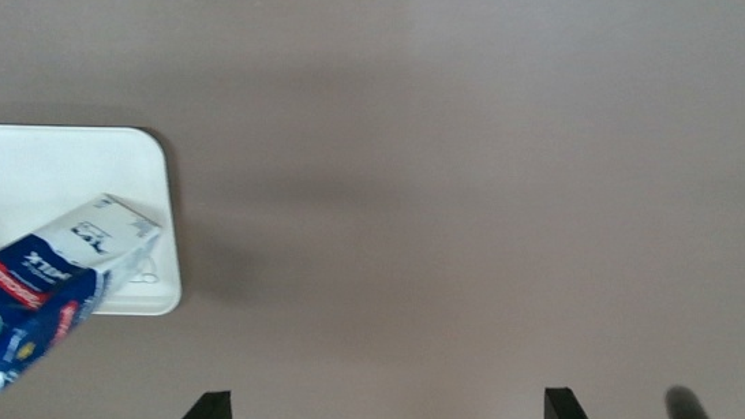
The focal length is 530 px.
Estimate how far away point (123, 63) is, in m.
0.54
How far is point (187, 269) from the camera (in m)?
0.61
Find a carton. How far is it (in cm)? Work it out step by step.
Pixel: (52, 277)
Opposite edges: (15, 240), (82, 319)
Apparent size = sqrt((82 - 15)^2 + (319 - 240)^2) = 104 px
Physical size ≈ 8.8 cm
Depth = focal length * physical size / apparent size = 530 * 8.8 / 104 = 44.8 cm
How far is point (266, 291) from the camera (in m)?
0.62
